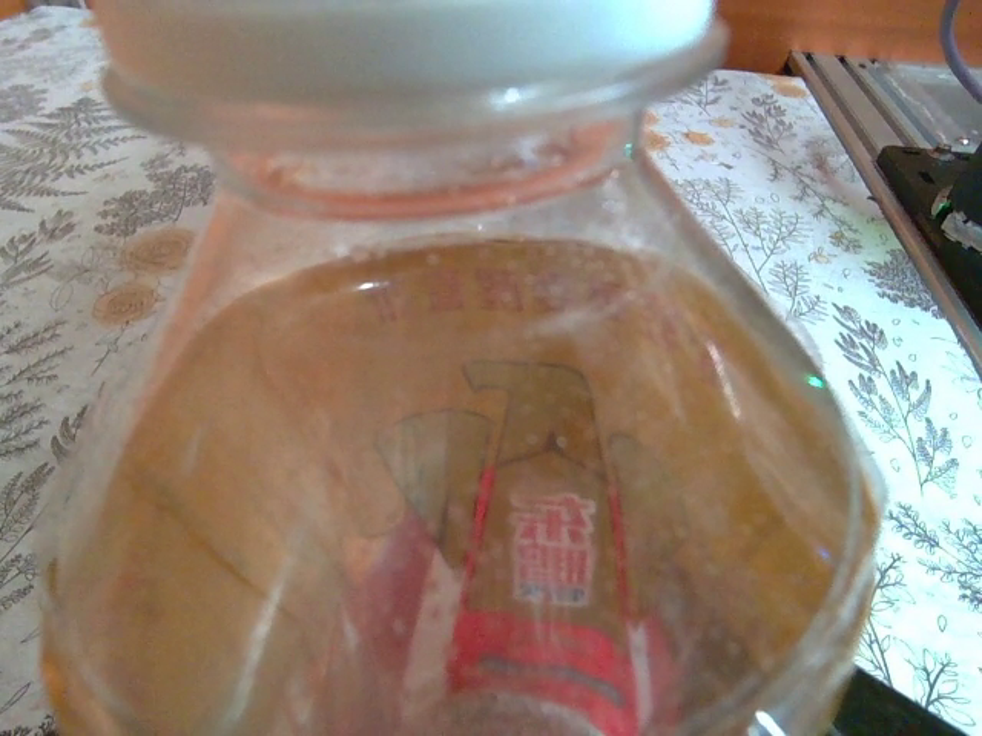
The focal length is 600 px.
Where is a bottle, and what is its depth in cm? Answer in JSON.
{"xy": [376, 460], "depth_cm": 19.9}
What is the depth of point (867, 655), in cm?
17.3
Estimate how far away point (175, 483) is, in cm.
18.7
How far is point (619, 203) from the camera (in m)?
0.346
